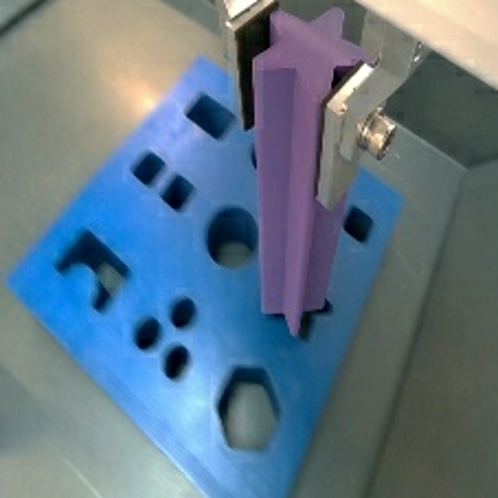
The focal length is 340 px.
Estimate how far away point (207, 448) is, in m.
0.211
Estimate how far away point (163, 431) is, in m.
0.213
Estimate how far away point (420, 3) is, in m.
0.077
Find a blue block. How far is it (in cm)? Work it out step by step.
Position in the image: (132, 279)
Edges: (101, 172), (334, 372)
Span in pixels = sqrt((334 - 101)^2 + (372 - 172)^2) = 307 px
Real span: about 21.9 cm
Depth = focal length * real span / span in pixels = 340 * 21.9 / 307 = 24.3 cm
